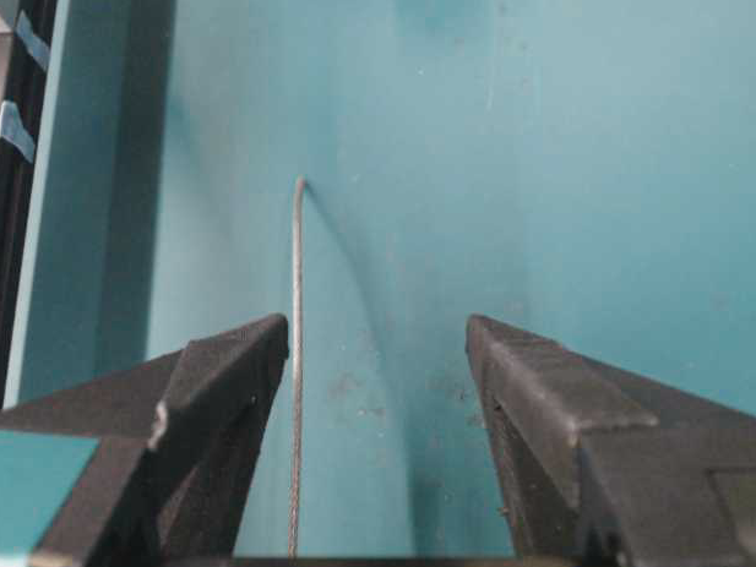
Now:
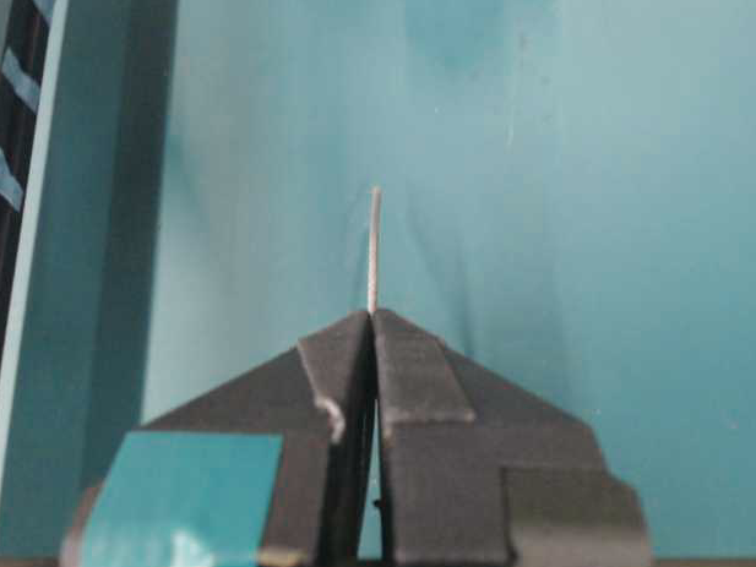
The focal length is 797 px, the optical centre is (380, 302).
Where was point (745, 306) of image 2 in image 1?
[704, 257]
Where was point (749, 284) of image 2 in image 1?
[708, 237]
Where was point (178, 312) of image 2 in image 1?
[179, 260]
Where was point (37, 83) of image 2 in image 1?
[47, 46]
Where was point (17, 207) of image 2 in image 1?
[30, 158]
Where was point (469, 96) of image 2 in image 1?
[453, 61]
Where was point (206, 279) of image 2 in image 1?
[205, 230]
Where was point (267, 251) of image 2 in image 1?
[262, 204]
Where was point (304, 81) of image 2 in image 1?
[298, 46]
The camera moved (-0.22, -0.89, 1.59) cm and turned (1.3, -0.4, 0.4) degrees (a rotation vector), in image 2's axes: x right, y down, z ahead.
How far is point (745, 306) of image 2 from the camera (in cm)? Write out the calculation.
Same point in image 1: (704, 257)
Lens distortion: small
With the camera's turn undone = (704, 257) rotated by (-1.3, 0.4, -0.4) degrees = (710, 273)
Disparity in x = 710 − 745 = -35 px
Pixels from centre = 710 − 380 = 330 px
Depth = (focal length × move right − pixels from centre × move ahead) / disparity = (797 × (-0.22) − 330 × 1.59) / (-35) = (-175.34 − 524.7) / (-35) = -700.04 / (-35) = 20.0 cm
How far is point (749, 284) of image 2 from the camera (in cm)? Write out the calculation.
Same point in image 1: (708, 237)
Lens distortion: small
With the camera's turn undone = (708, 237) rotated by (-1.3, 0.4, -0.4) degrees = (714, 253)
Disparity in x = 714 − 749 = -35 px
Pixels from centre = 714 − 380 = 334 px
Depth = (focal length × move right − pixels from centre × move ahead) / disparity = (797 × (-0.22) − 334 × 1.59) / (-35) = (-175.34 − 531.06) / (-35) = -706.4 / (-35) = 20.2 cm
